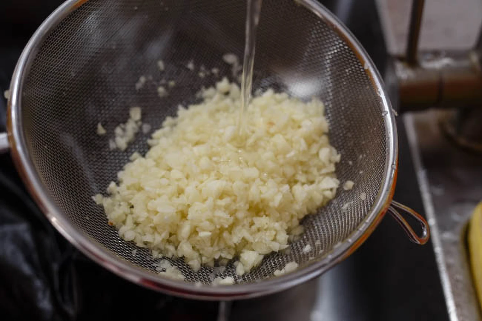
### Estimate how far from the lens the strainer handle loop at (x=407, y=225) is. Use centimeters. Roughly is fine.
31 centimetres

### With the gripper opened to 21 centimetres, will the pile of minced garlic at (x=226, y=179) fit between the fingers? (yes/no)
yes

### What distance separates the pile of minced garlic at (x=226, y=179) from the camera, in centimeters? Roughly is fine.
34 centimetres

